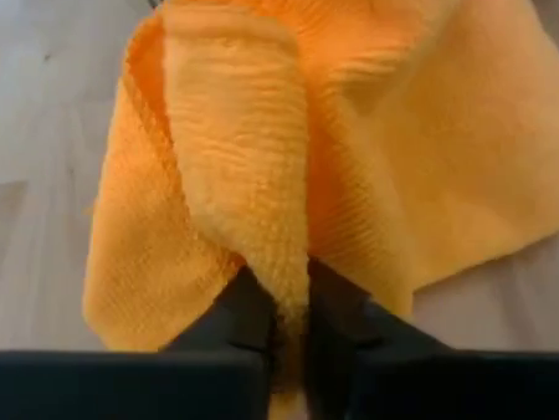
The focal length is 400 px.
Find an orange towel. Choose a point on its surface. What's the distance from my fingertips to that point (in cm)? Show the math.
Where the fingertips would meet: at (278, 274), depth ≈ 11.0 cm
Orange towel: at (273, 245), depth ≈ 8.2 cm
Ahead = object depth - fingertip depth = 8.2 - 11.0 = -2.8 cm
Right of the fingertips ≈ -0.3 cm
Down from the fingertips ≈ -1.1 cm
Total distance = √(ahead² + right² + down²) = √((-2.8)² + (-0.3)² + (-1.1)²) = 3.0 cm
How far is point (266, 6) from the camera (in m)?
0.10
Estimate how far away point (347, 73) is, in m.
0.09
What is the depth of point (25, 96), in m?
0.23
